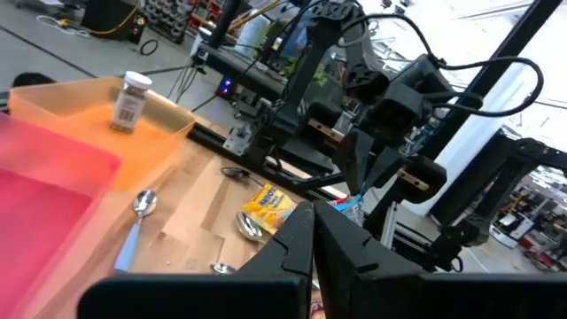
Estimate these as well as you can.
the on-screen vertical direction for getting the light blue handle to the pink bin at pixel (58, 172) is up
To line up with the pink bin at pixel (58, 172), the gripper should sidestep left.
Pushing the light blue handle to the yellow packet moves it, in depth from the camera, farther
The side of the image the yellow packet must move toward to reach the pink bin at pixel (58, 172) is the left.
